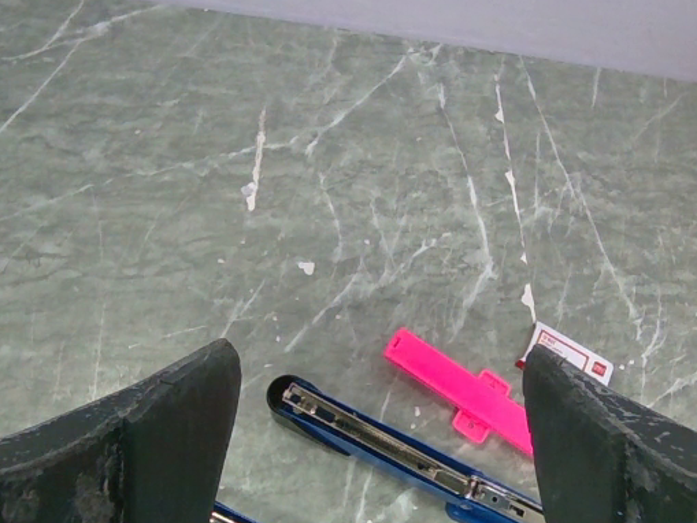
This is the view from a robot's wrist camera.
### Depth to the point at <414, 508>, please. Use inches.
14.9 inches

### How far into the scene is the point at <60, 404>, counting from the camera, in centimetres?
38.5 centimetres

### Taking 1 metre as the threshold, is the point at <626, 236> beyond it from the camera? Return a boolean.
False

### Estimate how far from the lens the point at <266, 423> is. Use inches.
15.5 inches

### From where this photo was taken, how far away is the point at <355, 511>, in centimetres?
37.3 centimetres

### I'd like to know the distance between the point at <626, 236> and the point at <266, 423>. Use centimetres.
35.2 centimetres

